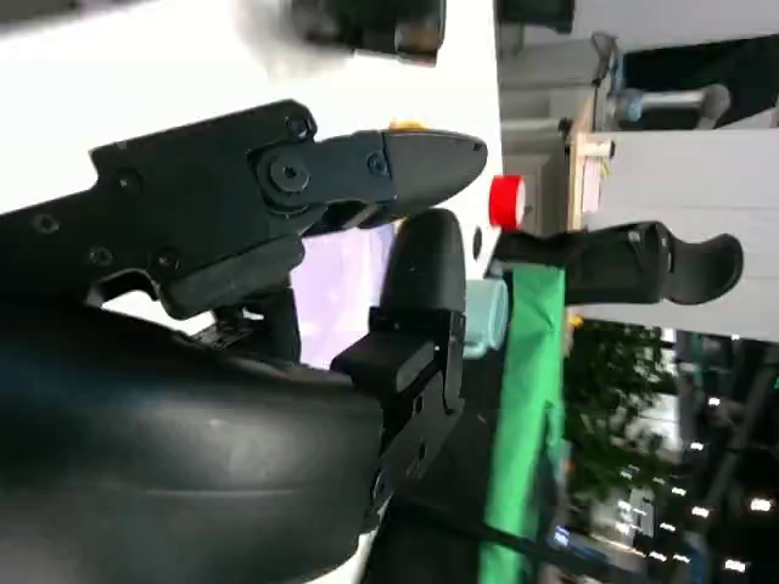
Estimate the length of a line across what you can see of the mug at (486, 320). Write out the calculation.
Real size ≈ 8.4 cm
Edge pixels: (485, 353), (488, 278)
Size in pixels = √((488 − 485)² + (353 − 278)²) = 75 px
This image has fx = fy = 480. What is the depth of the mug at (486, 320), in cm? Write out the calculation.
Distance = focal length × real size / size in pixels = 480 × 8.4 / 75 = 53.8 cm
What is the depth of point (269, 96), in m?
0.296
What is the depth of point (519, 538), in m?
0.798
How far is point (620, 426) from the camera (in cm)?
403.0
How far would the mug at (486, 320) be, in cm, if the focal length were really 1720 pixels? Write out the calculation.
Distance = focal length × real size / size in pixels = 1720 × 8.4 / 75 = 192.6 cm
